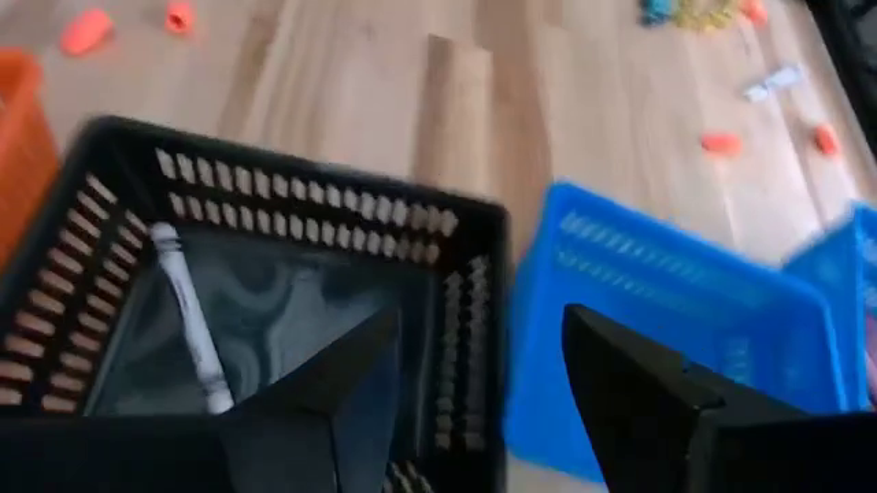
Prompt: If I push the orange basket seen at column 29, row 155 from its left side, will it move away from the centre or toward the centre of the photo?
Response: Toward the centre.

Prompt: Trimming one side off the image so that the blue basket seen at column 735, row 314 stays in, which side goes, the right or left?
Response: Left.

